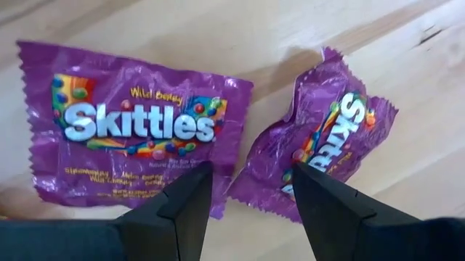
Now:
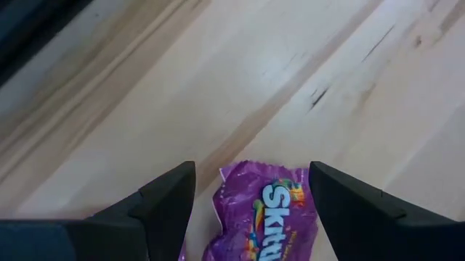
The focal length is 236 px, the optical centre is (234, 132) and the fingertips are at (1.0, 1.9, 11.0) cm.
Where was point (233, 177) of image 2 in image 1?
[320, 69]
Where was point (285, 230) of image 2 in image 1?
[344, 147]
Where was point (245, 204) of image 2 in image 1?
[323, 101]
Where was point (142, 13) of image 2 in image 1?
out of view
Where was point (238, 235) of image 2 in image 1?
[302, 130]
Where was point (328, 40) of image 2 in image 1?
out of view
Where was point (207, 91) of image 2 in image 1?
out of view
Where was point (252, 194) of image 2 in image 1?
[333, 94]
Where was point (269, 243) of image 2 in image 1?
[323, 153]
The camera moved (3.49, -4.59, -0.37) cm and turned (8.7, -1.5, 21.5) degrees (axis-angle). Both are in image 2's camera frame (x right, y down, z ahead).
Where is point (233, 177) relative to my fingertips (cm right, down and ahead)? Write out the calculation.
In image 1: (320, 69)
Lens distortion: small
Without the rotation = (320, 69) rotated by (-8.7, 1.5, -21.5) degrees = (302, 78)
Parallax in y = 78 - 177 = -99 px
Pixels from centre = 78 - 132 = -54 px
Depth = (focal length × move down - pixels from centre × move ahead) / parallax = (236 × (-4.59) - (-54) × (-0.37)) / (-99) = (-1083.24 - 19.98) / (-99) = -1103.22 / (-99) = 11.1 cm
Right of the camera = (x - centre x) × depth / focal length = (233 - 234) × 11.1 / 236 = 0.0 cm
Down from the camera = (y - centre y) × depth / focal length = (177 - 132) × 11.1 / 236 = 2.1 cm
Offset = (right, down, depth) - fingertips = (0.0, 2.1, 11.1) - (1.0, 1.9, 11.0) = (-1.0, 0.2, 0.1) cm
Would the fingertips close on that exact spot? yes
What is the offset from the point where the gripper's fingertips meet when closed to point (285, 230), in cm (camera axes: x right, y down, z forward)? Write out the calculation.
In image 1: (344, 147)
Lens distortion: small
Without the rotation = (344, 147) rotated by (-8.7, 1.5, -21.5) degrees = (357, 139)
Parallax in y = 139 - 230 = -91 px
Pixels from centre = 139 - 132 = 7 px
Depth = (focal length × move down - pixels from centre × move ahead) / parallax = (236 × (-4.59) - 7 × (-0.37)) / (-91) = (-1083.24 - (-2.59)) / (-91) = -1080.65 / (-91) = 11.9 cm
Right of the camera = (x - centre x) × depth / focal length = (285 - 234) × 11.9 / 236 = 2.6 cm
Down from the camera = (y - centre y) × depth / focal length = (230 - 132) × 11.9 / 236 = 4.9 cm
Offset = (right, down, depth) - fingertips = (2.6, 4.9, 11.9) - (1.0, 1.9, 11.0) = (1.6, 3.0, 0.9) cm
Would the fingertips close on that exact spot? no
